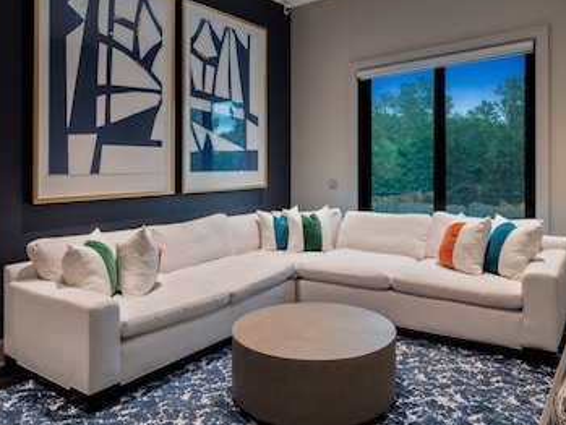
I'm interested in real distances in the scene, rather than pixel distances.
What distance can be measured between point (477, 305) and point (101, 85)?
3.15 meters

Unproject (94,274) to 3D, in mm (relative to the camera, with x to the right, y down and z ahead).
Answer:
(-1128, 360, 2857)

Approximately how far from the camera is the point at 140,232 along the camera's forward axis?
3.16 m

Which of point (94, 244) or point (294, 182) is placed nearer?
point (94, 244)

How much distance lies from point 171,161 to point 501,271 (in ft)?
9.08

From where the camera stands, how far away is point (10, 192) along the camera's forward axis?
3101 millimetres

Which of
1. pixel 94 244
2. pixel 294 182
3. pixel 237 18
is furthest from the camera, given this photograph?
pixel 294 182

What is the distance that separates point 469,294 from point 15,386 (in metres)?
2.94

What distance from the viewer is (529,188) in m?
4.21

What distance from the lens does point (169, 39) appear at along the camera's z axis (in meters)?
3.98

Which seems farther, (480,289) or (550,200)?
(550,200)

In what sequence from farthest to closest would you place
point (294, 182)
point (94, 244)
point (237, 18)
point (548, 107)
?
point (294, 182) → point (237, 18) → point (548, 107) → point (94, 244)

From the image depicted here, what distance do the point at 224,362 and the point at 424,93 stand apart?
126 inches

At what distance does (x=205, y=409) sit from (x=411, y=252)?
2414mm

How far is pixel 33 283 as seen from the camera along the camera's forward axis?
2.94 metres

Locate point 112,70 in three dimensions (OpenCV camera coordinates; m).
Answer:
(-1.33, -1.11, 3.56)

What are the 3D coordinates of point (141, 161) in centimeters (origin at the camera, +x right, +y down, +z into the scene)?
(-117, -44, 388)

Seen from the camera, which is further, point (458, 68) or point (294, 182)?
point (294, 182)

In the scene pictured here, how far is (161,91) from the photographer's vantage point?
3.96 meters

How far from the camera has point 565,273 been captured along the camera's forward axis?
3.48m

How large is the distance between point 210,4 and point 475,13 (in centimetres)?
250

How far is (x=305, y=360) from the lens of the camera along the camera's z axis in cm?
235

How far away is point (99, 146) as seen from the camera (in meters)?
3.54
